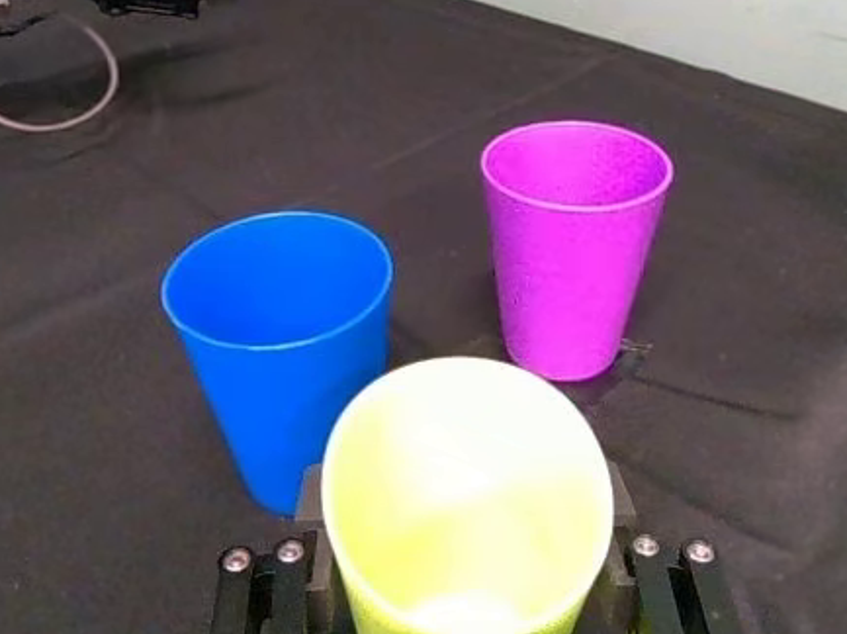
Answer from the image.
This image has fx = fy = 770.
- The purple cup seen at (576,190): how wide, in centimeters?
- That'd be about 5.2 cm.
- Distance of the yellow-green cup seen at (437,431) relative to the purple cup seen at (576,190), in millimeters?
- They're about 154 mm apart.
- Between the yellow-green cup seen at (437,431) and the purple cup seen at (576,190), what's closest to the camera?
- Should be the yellow-green cup.
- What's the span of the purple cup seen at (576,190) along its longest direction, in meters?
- Around 0.097 m long.
